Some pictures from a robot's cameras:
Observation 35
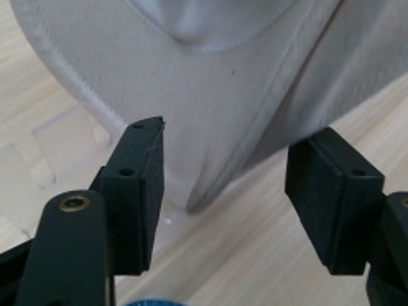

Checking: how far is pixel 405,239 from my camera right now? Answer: 6 cm.
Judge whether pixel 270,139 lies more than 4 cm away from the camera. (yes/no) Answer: Yes.
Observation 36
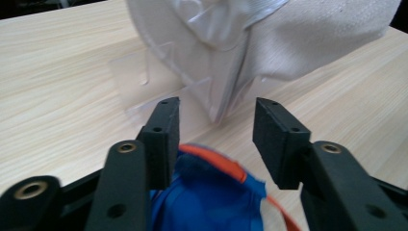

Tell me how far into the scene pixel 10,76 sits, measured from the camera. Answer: 26 cm.
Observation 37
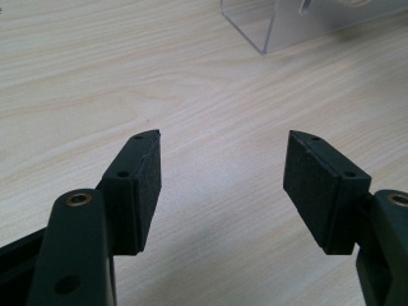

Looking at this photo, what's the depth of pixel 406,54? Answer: 23 cm.
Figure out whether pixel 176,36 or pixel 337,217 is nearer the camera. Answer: Pixel 337,217.
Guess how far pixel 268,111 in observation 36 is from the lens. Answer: 10 cm.
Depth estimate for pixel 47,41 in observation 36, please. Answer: 31 cm.
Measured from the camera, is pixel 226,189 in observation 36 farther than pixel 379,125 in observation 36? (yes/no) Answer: No.
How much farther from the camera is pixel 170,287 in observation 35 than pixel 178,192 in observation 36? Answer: 4 cm.
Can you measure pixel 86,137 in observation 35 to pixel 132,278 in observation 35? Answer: 8 cm.
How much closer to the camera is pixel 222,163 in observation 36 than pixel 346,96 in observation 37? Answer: 5 cm.
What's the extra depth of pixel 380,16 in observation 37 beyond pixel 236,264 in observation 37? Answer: 12 cm.
